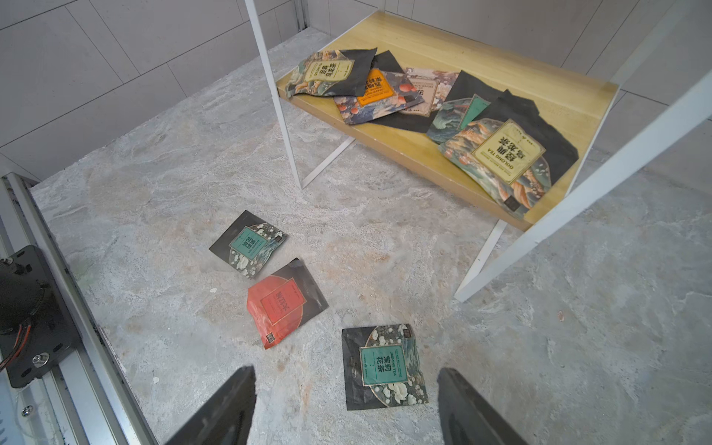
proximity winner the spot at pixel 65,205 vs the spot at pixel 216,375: The spot at pixel 216,375.
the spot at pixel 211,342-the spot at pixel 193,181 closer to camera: The spot at pixel 211,342.
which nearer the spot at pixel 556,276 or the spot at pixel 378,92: The spot at pixel 378,92.
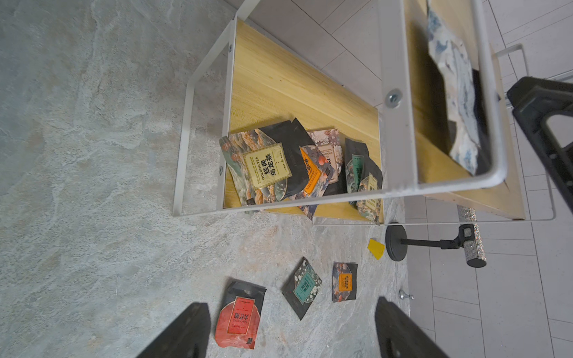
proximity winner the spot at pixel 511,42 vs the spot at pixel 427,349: The spot at pixel 427,349.
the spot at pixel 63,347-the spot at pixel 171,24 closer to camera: The spot at pixel 63,347.
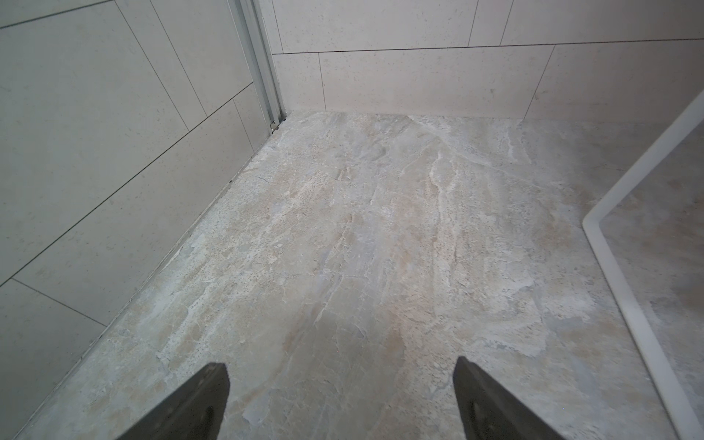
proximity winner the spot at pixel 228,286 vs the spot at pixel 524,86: The spot at pixel 228,286.
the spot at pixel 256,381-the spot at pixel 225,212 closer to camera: The spot at pixel 256,381.
